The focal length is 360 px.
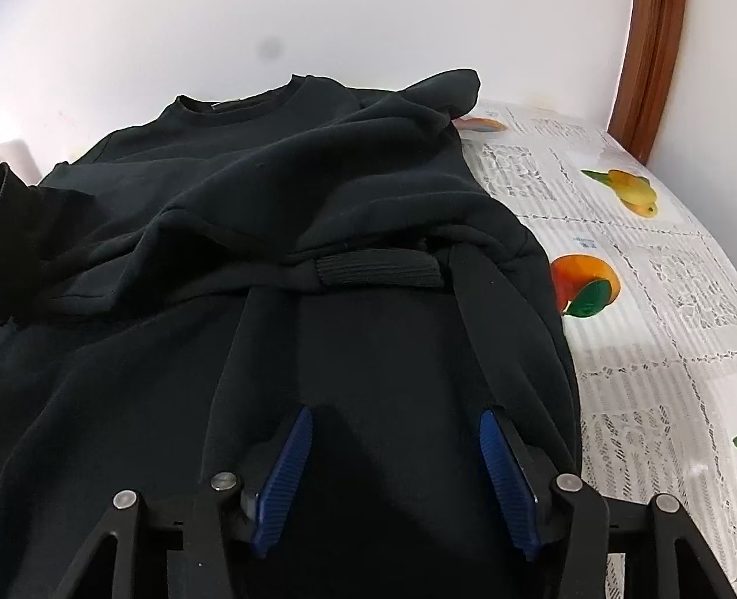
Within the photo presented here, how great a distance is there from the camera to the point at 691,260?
17.9 cm

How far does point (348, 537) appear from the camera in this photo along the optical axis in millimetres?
88

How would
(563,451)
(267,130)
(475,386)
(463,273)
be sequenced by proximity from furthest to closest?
1. (267,130)
2. (463,273)
3. (475,386)
4. (563,451)

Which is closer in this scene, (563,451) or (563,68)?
(563,451)

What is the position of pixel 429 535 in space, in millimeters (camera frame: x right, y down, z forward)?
(17, 69, 87)

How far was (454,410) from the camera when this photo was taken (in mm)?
114

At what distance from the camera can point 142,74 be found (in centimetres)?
34.9

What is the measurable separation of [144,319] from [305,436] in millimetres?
101

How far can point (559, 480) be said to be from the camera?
0.217 ft

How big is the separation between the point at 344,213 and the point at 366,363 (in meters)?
0.06

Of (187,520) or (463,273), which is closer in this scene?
(187,520)

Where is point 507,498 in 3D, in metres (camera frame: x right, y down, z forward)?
(0.035, 0.050, 0.075)

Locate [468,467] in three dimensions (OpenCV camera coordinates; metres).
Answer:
(0.031, 0.053, 0.100)

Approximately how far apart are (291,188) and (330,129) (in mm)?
39

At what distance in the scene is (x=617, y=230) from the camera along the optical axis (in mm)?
197

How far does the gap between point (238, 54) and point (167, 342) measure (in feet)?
1.31

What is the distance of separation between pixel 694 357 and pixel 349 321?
17.9 cm

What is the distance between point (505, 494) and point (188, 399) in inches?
4.51

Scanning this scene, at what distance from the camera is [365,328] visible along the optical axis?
14.0 centimetres

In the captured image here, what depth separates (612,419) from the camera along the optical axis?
11.2cm

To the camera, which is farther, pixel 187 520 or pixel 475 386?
pixel 475 386

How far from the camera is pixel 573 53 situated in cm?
32.0

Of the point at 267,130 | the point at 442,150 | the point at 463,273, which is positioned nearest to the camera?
the point at 463,273
